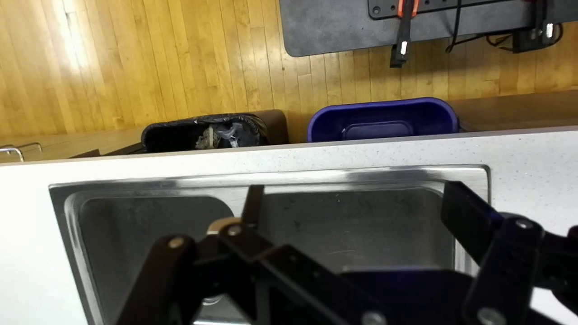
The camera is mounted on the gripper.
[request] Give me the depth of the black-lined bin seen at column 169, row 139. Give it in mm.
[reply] 1061 millimetres.
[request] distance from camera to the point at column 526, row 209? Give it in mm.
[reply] 500 millimetres.
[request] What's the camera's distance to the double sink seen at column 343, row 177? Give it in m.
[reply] 0.544 metres.
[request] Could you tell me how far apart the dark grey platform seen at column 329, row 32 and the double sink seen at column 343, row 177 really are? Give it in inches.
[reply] 9.7 inches.
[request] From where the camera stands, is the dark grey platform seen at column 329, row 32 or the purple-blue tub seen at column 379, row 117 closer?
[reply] The dark grey platform.
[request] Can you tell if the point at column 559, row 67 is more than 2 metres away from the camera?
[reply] No.
